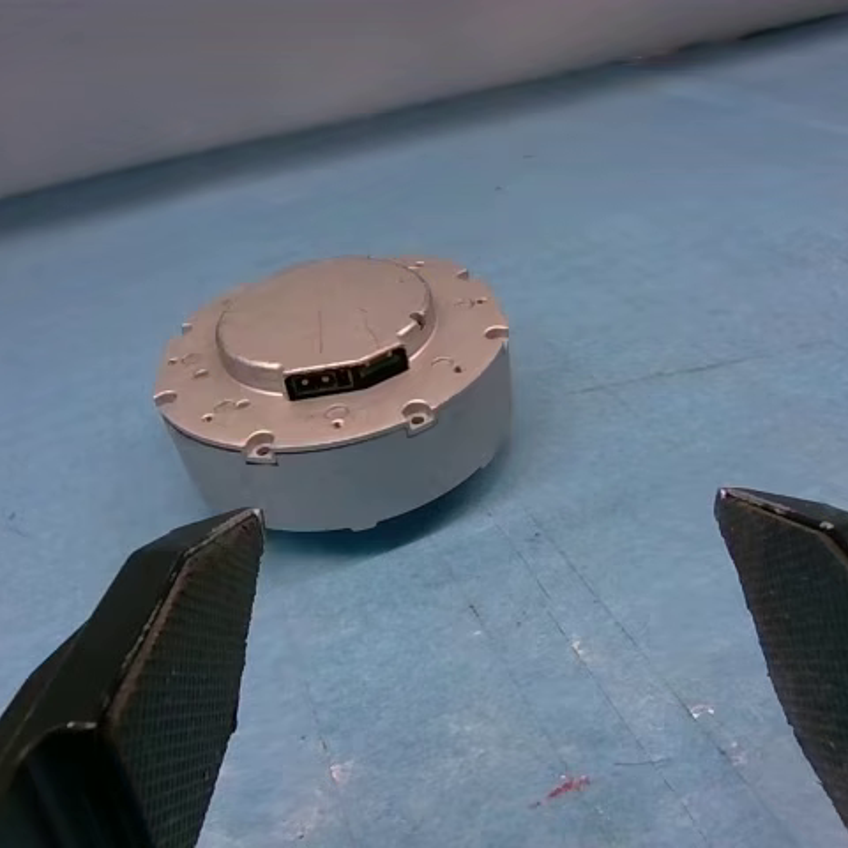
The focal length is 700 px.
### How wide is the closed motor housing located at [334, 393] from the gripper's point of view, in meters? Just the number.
0.092

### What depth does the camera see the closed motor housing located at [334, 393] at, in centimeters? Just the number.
17.2

